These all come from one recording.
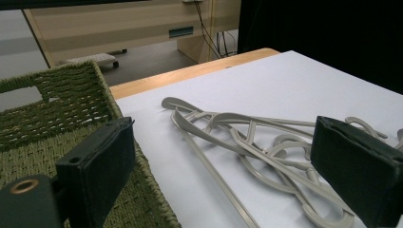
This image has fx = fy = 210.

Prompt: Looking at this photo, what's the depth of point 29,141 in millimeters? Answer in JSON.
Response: {"value_mm": 324}

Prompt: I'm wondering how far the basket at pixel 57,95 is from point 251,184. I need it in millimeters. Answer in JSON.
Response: {"value_mm": 324}

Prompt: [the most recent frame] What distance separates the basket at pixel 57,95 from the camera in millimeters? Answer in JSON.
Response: {"value_mm": 320}

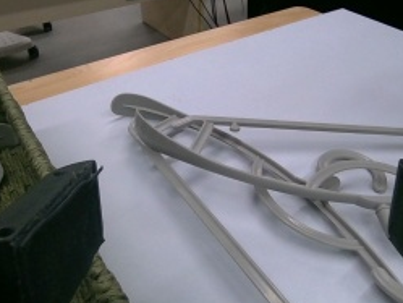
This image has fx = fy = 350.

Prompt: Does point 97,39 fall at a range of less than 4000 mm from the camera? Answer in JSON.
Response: {"value": true}

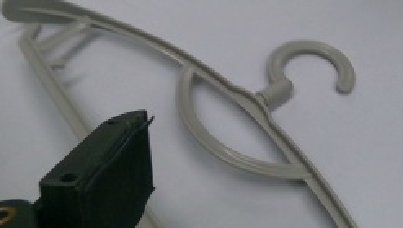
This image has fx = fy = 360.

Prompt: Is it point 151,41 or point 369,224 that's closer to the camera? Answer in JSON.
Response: {"value": "point 369,224"}

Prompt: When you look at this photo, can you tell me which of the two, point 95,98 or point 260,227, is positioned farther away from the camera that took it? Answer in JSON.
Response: {"value": "point 95,98"}

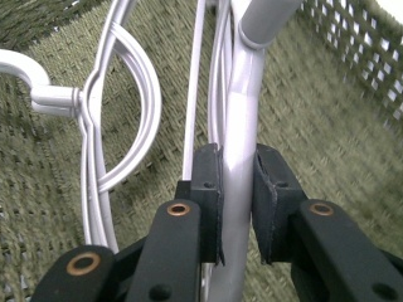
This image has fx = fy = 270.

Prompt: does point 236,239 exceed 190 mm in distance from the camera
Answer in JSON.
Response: {"value": false}

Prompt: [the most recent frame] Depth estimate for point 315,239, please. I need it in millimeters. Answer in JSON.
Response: {"value_mm": 62}

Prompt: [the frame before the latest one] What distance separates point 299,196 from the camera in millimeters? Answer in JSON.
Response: {"value_mm": 199}

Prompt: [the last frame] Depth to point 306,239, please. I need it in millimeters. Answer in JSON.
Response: {"value_mm": 66}

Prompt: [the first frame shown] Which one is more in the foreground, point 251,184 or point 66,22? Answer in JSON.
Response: {"value": "point 251,184"}

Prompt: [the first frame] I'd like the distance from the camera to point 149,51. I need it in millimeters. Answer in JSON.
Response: {"value_mm": 2144}

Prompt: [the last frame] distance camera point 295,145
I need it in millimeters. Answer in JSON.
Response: {"value_mm": 208}

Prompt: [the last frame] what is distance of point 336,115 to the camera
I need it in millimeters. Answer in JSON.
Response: {"value_mm": 208}

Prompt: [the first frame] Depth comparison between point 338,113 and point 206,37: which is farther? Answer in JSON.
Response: {"value": "point 206,37"}

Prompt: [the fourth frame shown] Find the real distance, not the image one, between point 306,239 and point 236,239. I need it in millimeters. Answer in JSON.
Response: {"value_mm": 33}

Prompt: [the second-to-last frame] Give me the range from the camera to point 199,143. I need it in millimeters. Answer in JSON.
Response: {"value_mm": 217}

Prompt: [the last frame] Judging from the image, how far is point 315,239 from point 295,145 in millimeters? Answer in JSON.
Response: {"value_mm": 155}

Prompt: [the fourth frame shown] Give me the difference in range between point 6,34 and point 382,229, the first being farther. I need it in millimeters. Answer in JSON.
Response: {"value_mm": 74}

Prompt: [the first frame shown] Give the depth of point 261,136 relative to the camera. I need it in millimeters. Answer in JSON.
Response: {"value_mm": 372}

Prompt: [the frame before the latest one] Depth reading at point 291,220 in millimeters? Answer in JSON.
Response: {"value_mm": 191}

